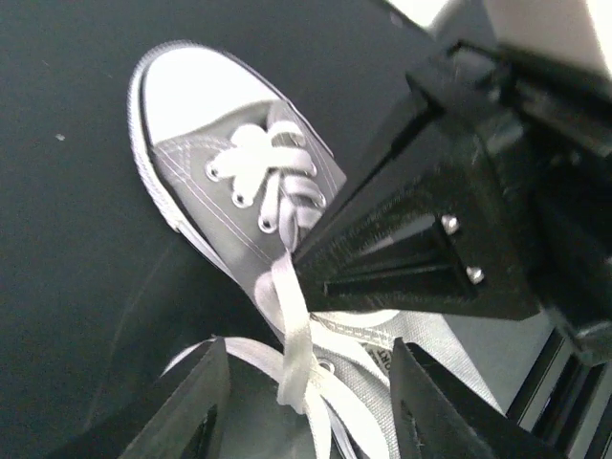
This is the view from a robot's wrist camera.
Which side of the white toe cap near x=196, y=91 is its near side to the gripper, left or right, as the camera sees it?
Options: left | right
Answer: right
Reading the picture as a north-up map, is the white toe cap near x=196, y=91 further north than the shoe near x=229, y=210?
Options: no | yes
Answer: yes
